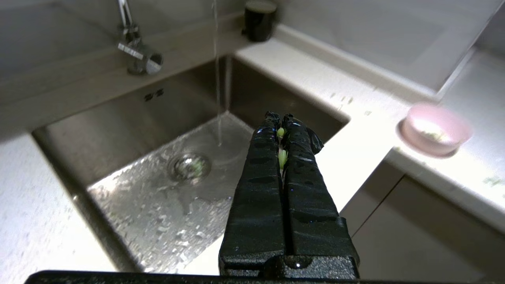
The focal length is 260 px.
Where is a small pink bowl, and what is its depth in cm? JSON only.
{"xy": [435, 130], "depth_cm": 56.5}
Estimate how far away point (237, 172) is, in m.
0.72
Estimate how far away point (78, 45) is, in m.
0.55
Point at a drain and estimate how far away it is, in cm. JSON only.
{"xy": [190, 165], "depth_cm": 72.1}
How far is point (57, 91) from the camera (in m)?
0.54
